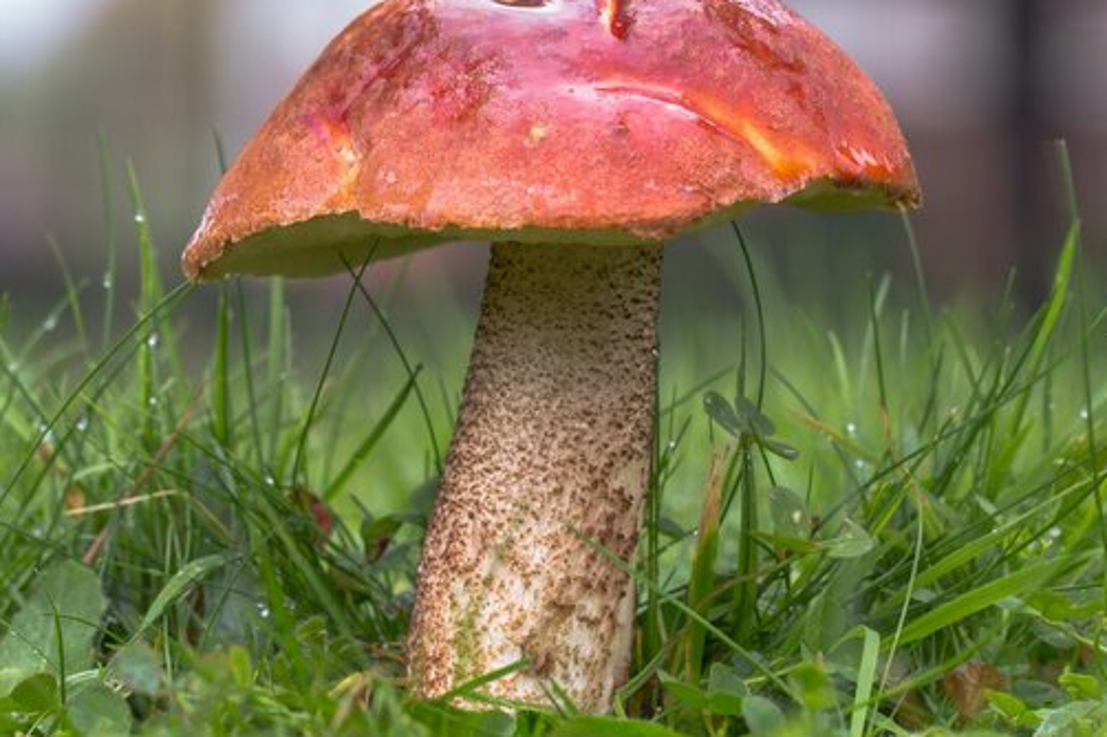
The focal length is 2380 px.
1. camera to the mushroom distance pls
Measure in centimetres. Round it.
Roughly 49cm
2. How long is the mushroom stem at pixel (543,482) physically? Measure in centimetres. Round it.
Roughly 10cm
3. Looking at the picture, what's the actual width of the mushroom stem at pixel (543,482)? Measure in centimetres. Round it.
Roughly 4cm
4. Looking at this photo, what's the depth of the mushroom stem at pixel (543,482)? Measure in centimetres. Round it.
Roughly 49cm
